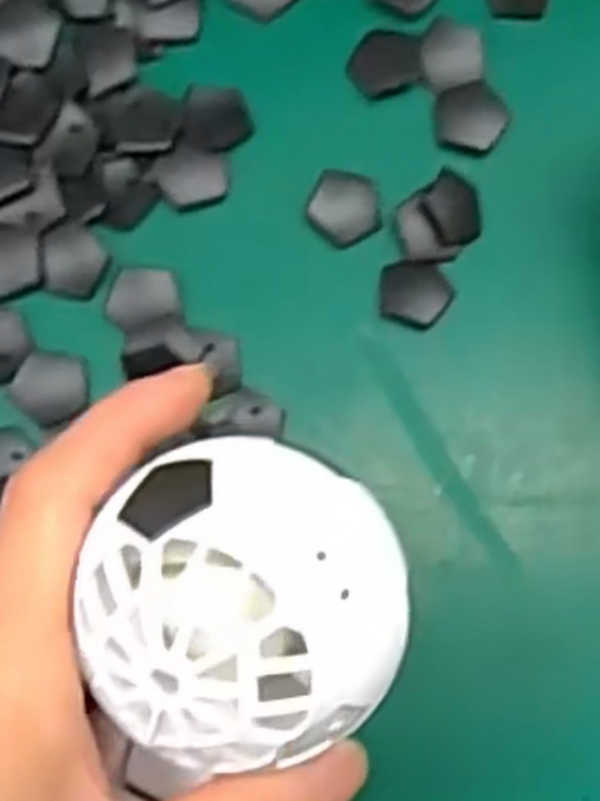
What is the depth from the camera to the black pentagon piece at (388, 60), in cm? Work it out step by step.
Edges: (346, 65), (421, 64)
Physical size across the line of sight ≈ 2.0 cm
Size in the image = √((421 − 346)² + (65 − 64)²) = 75 px
Focal length ≈ 1100 px
Distance from the camera = focal length × physical size ÷ size in the image = 1100 × 2.0 ÷ 75 = 29.3 cm
